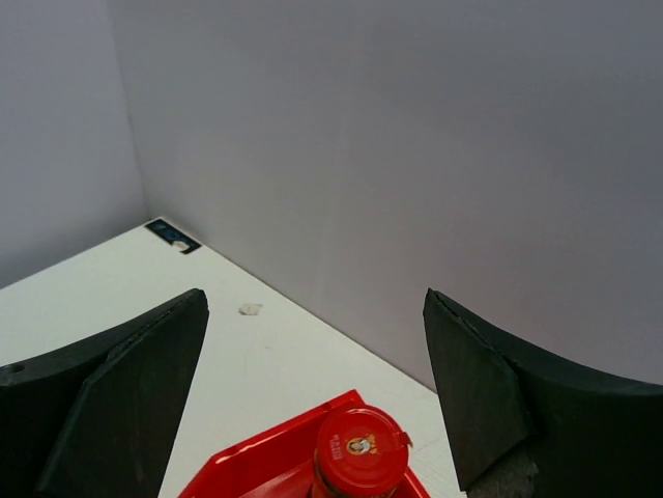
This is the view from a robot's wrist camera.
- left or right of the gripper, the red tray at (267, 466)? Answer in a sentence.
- To grasp the red tray, the jaws have to slide left.
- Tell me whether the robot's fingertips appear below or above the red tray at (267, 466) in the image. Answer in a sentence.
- In the image, the robot's fingertips are above the red tray at (267, 466).
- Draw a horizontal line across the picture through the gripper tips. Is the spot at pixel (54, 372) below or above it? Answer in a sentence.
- The spot at pixel (54, 372) appears below the gripper tips in the picture.
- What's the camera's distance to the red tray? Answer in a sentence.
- The depth of the red tray is 14.3 inches.
